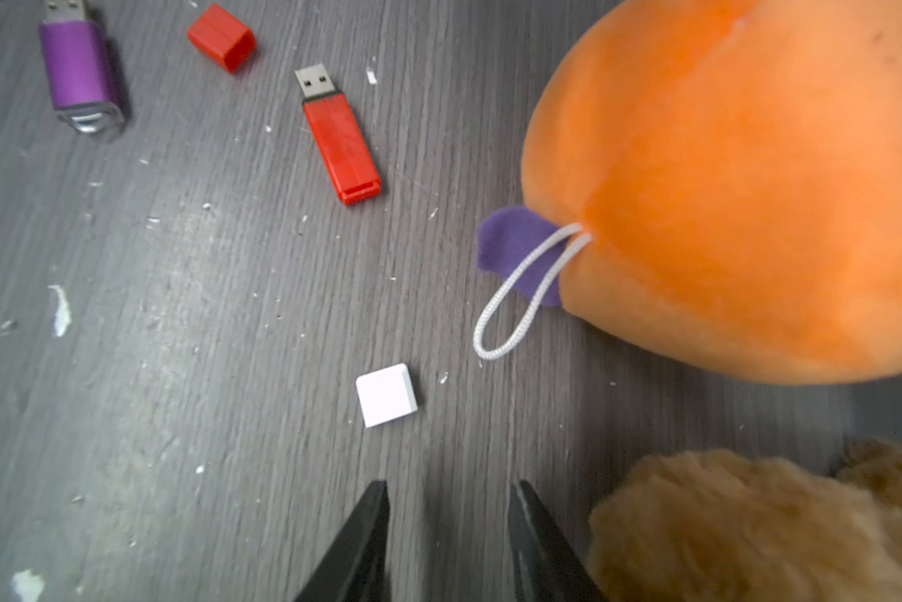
**How far forward until the jaws are level with the red usb drive at [328, 111] (cm)?**
About 8.7 centimeters.

**Tell me how much farther the gripper must advance to line up with the purple usb drive at [71, 36]. Use cm.**
About 8.4 centimeters.

**How far from the tips of my gripper is the purple tag (cm)?**
About 7.1 centimeters.

